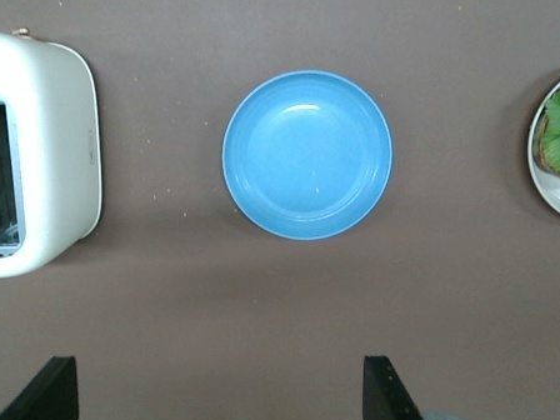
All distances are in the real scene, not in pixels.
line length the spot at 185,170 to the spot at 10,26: 10.3 in
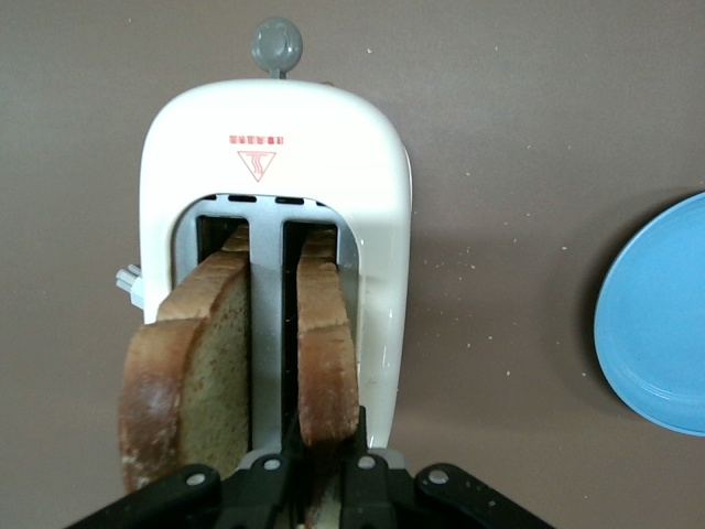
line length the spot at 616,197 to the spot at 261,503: 13.3 in
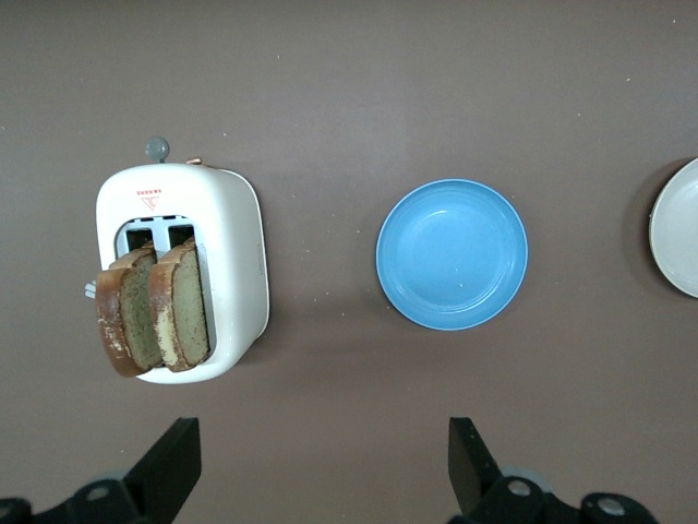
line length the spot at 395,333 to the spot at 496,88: 13.7 in
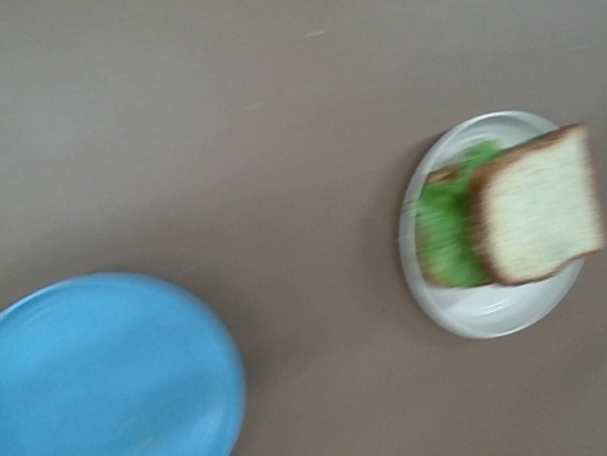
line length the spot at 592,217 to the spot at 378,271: 7.1 in
